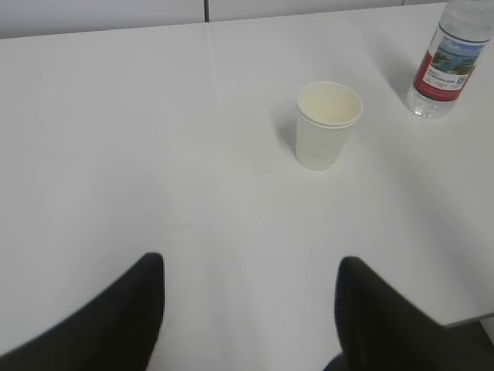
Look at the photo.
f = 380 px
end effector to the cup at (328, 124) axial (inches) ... 11.0
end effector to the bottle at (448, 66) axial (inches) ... 14.5
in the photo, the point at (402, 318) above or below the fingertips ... below
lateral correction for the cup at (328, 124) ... right
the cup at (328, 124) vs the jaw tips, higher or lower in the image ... higher
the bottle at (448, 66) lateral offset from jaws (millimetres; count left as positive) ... -232
